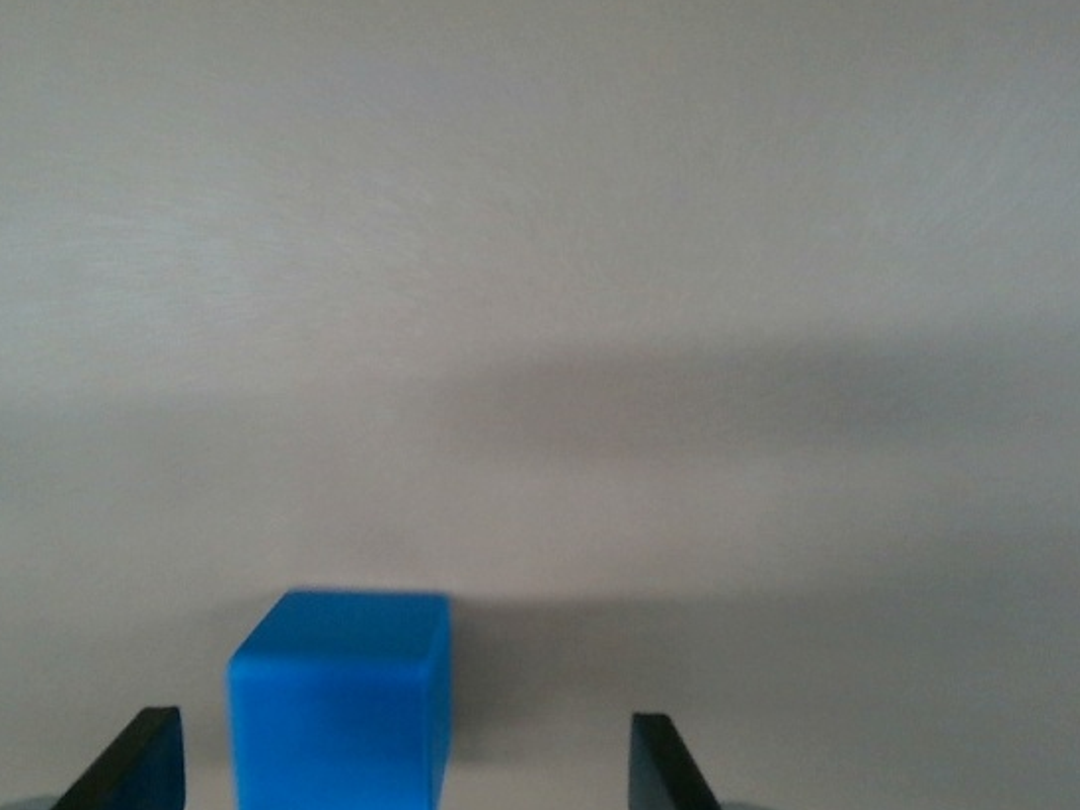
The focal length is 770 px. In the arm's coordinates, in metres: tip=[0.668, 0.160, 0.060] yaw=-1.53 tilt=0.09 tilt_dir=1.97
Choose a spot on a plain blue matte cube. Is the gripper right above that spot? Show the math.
Plain blue matte cube: pixel (338, 718)
Going straight down, the gripper lands at: (423, 702)
Gap right in the image ≈ -0.019 m
Gap up in the image ≈ -0.004 m
Image right, in the arm's axes = (cos(yaw), sin(yaw)) = (cos(-1.53), sin(-1.53)) = (0.041, -0.999)
Image up, in the arm's axes = (-sin(yaw), cos(yaw)) = (0.999, 0.041)
Move = gap right · image right + gap up · image up = -0.019 · (0.041, -0.999) + (-0.004) · (0.999, 0.041) = (-0.005, 0.019) m
Target = tip + move = (0.668, 0.160) + (-0.005, 0.019) = (0.663, 0.179) m
Distance to move = √((-0.005)² + 0.019²) = 0.01965 m
Lined up (within 0.02 m)? 0.01965 < 0.02, so yes
